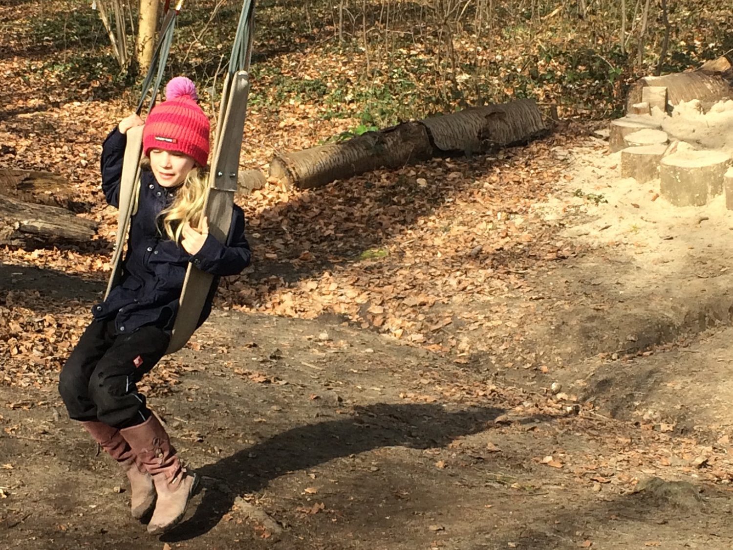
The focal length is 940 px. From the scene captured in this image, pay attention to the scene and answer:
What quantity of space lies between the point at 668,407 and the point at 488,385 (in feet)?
4.45

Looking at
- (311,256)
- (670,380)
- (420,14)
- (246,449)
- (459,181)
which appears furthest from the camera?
(420,14)

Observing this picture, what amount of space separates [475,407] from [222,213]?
348 cm

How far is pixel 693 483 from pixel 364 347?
10.1 ft

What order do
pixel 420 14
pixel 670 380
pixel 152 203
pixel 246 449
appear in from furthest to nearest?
pixel 420 14 > pixel 670 380 > pixel 246 449 > pixel 152 203

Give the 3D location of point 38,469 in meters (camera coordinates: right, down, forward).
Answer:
(-1.58, 0.94, 4.50)

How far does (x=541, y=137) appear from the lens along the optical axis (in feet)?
44.4

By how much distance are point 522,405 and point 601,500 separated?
2.01m

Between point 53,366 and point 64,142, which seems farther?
point 64,142

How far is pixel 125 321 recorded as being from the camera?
3.88 meters

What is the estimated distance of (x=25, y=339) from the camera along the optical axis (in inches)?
251

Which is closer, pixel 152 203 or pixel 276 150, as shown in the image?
pixel 152 203

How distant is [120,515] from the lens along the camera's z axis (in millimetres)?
4164

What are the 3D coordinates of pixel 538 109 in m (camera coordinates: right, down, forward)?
(2.51, -2.42, 13.65)

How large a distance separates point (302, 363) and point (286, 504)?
277cm

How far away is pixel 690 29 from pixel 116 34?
39.3 feet

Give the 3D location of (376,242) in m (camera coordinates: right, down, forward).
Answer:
(0.11, -0.37, 10.50)

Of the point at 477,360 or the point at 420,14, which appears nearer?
the point at 477,360

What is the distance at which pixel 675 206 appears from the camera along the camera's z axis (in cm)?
1044

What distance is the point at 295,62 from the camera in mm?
18609

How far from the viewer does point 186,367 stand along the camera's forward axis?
6426 mm

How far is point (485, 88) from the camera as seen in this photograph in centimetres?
1546

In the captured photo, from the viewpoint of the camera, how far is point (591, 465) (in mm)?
5734
